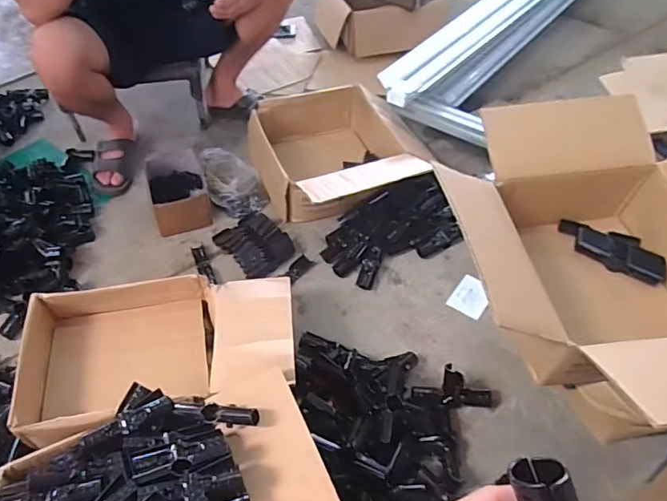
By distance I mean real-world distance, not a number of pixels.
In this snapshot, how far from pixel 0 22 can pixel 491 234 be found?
2125mm

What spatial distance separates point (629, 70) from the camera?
1.33m

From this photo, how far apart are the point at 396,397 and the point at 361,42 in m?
1.21

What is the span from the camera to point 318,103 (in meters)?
1.33

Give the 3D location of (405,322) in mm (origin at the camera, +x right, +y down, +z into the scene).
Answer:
(135, 147, 1002)

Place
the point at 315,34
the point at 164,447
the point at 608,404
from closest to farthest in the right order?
the point at 164,447
the point at 608,404
the point at 315,34

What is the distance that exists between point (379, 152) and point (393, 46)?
0.48 metres

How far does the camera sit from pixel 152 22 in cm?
127.8

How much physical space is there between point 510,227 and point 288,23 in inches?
52.63

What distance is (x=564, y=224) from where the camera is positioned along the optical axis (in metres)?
0.95

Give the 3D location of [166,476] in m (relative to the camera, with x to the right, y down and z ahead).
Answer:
(-0.216, 0.291, 0.581)

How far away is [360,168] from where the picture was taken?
110.7 centimetres

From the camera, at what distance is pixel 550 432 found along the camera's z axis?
2.900ft

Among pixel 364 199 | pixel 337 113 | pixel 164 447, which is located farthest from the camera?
pixel 337 113

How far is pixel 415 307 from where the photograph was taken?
1030 millimetres

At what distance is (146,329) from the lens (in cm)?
91.5

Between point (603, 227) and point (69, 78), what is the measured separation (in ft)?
3.48

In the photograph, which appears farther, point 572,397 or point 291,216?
point 291,216

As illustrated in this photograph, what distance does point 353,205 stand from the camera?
1.17 metres

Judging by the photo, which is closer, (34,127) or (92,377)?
(92,377)

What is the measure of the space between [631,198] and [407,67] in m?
0.56

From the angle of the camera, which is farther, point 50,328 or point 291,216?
point 291,216

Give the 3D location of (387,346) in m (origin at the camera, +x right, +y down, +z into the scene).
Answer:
(0.097, 0.188, 0.957)
